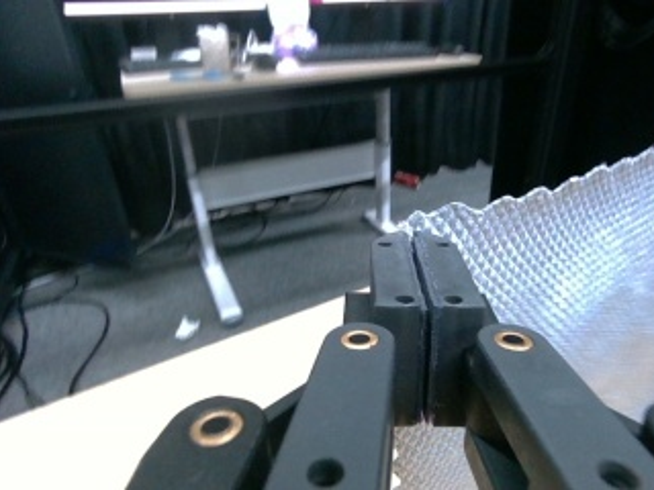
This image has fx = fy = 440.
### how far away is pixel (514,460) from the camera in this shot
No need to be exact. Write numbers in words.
sixty-two millimetres

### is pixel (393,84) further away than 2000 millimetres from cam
no

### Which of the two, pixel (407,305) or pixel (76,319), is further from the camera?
pixel (76,319)

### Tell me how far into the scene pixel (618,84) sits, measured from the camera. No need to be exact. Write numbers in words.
one thousand one hundred seventy-six millimetres

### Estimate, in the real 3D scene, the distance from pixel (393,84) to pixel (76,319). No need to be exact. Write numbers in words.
one thousand two hundred thirty-eight millimetres

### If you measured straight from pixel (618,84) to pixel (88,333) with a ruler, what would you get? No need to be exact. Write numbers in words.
one thousand seven hundred forty-three millimetres

